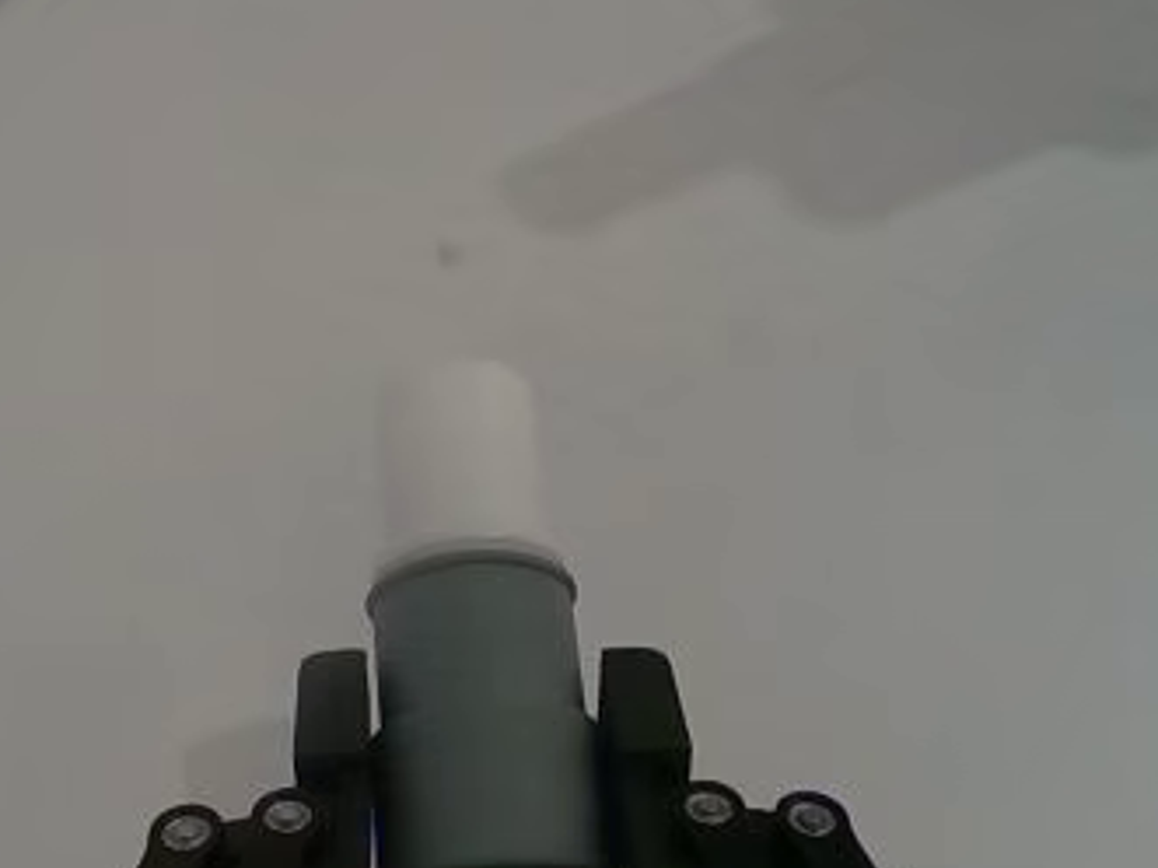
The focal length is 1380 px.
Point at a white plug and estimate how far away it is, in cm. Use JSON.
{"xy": [460, 456], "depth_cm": 17.4}
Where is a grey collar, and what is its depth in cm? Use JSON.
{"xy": [481, 701], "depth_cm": 15.0}
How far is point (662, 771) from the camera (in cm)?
14.7
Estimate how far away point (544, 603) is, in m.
0.159
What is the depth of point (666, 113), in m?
0.332
